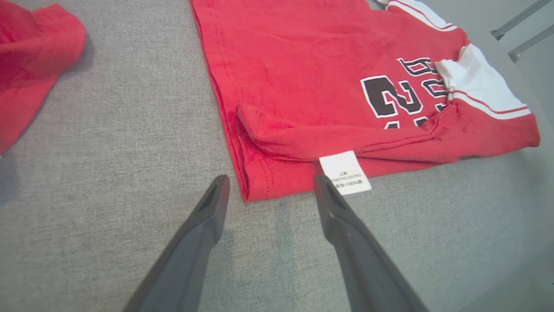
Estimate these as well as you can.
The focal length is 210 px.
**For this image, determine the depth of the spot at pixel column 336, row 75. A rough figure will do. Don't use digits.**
Eight inches

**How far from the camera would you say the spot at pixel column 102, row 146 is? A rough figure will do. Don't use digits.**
Five inches

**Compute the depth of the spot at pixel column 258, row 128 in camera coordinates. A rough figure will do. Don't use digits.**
Five inches

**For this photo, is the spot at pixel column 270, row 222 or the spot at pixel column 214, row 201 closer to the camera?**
The spot at pixel column 214, row 201

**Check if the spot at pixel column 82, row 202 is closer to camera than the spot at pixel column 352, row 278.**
No

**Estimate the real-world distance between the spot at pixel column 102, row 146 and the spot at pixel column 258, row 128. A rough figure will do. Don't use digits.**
Four inches

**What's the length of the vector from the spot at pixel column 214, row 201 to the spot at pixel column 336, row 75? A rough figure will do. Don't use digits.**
Seven inches

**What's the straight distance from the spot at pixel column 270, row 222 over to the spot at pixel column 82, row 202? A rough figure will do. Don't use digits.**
Four inches

